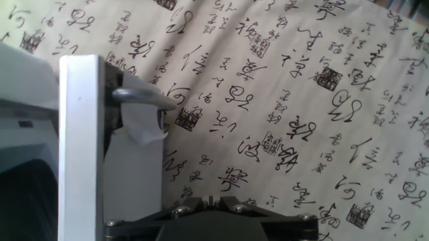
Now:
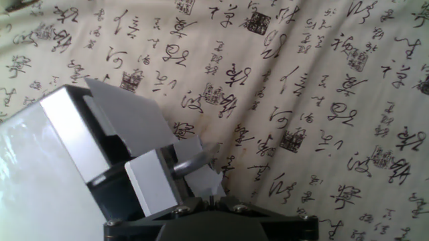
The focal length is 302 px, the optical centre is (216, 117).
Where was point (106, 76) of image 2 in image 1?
[7, 34]
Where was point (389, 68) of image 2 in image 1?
[288, 57]
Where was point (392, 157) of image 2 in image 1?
[281, 145]
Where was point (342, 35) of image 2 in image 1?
[248, 19]
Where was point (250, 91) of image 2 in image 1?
[151, 64]
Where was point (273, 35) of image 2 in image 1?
[179, 11]
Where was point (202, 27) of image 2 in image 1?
out of view
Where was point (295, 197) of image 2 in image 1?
[184, 175]
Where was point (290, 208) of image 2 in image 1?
[177, 186]
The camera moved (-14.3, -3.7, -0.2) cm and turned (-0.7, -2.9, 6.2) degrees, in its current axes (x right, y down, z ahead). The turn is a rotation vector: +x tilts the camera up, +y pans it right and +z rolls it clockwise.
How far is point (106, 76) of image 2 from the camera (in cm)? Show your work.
In image 1: (7, 34)
Lens distortion: small
Corrected for the turn = (7, 34) rotated by (0.7, 2.9, -6.2) degrees = (21, 54)
Disparity in x = 21 − 106 = -85 px
Pixels from centre = 21 − 216 = -195 px
Depth = (focal length × move right − pixels from centre × move ahead) / disparity = (302 × (-14.3) − (-195) × (-0.2)) / (-85) = (-4318.6 − 39) / (-85) = -4357.6 / (-85) = 51.3 cm
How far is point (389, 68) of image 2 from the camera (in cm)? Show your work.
In image 1: (288, 57)
Lens distortion: small
Corrected for the turn = (288, 57) rotated by (0.7, 2.9, -6.2) degrees = (297, 44)
Disparity in x = 297 − 389 = -92 px
Pixels from centre = 297 − 216 = 81 px
Depth = (focal length × move right − pixels from centre × move ahead) / disparity = (302 × (-14.3) − 81 × (-0.2)) / (-92) = (-4318.6 − (-16.2)) / (-92) = -4302.4 / (-92) = 46.8 cm
